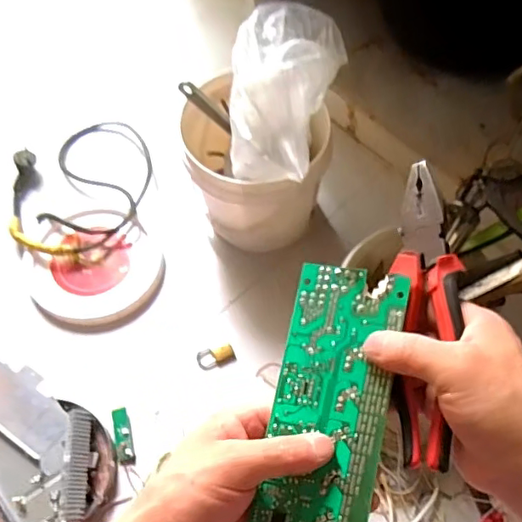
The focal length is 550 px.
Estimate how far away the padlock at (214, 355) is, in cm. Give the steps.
Edge pixels: (196, 362), (234, 352)
Real span ≈ 6.2 cm
Span in the image = √((234 - 196)² + (362 - 352)²) = 39 px
Depth = focal length × real span / span in the image = 550 × 6.2 / 39 = 87.4 cm
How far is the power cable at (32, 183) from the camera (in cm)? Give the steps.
Edge pixels: (13, 183), (151, 182)
Real span ≈ 24.3 cm
Span in the image = √((151 - 13)² + (183 - 182)²) = 138 px
Depth = focal length × real span / span in the image = 550 × 24.3 / 138 = 96.8 cm
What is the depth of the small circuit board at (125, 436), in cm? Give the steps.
Edge pixels: (118, 408), (127, 465)
Real span ≈ 8.7 cm
Span in the image = √((127 - 118)² + (465 - 408)²) = 58 px
Depth = focal length × real span / span in the image = 550 × 8.7 / 58 = 82.5 cm
